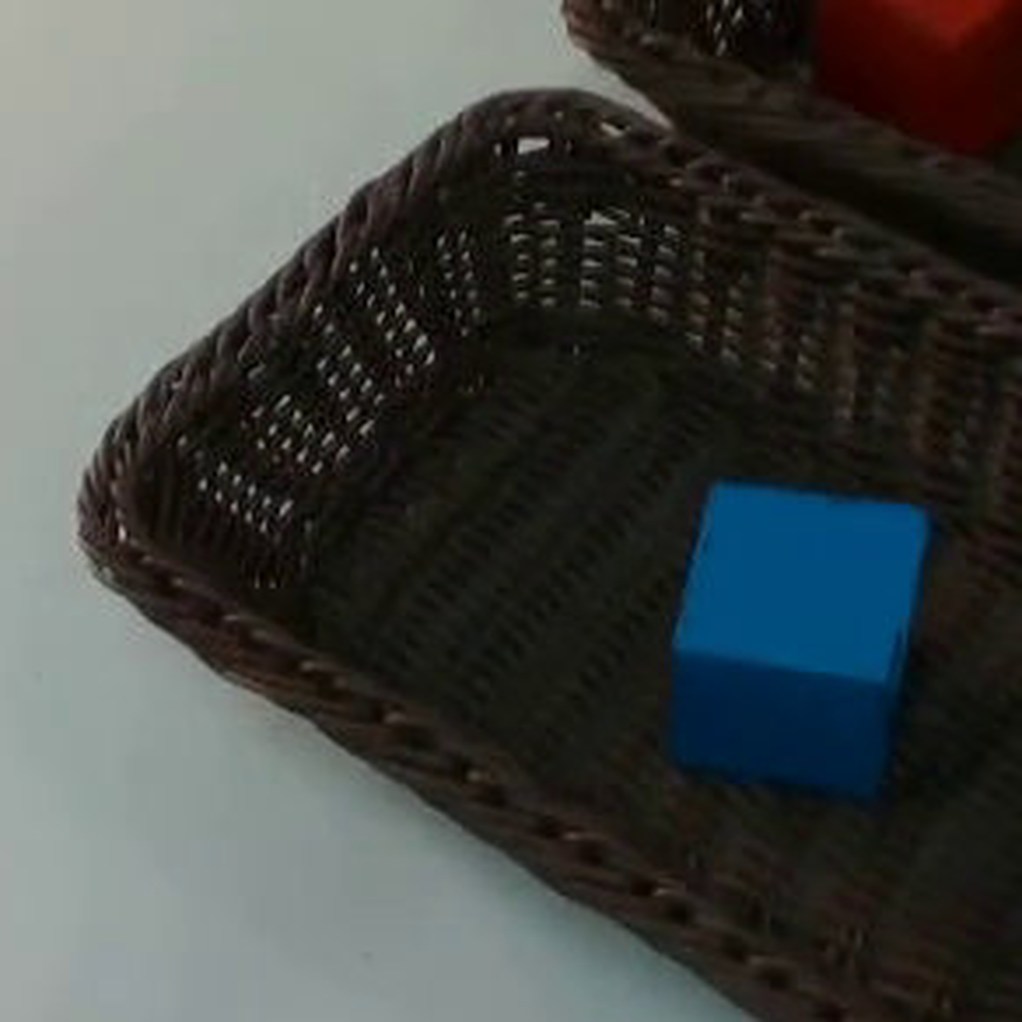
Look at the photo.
Q: Measured from the blue cube at (792, 631), is the red cube at (946, 1) up or down in the camera frame?
A: up
Q: Is the blue cube at (792, 631) more than 7cm wide? True or false?
A: false
Q: To get the blue cube at (792, 631) over to the red cube at (946, 1), would it have to go right or left in the image?
A: right
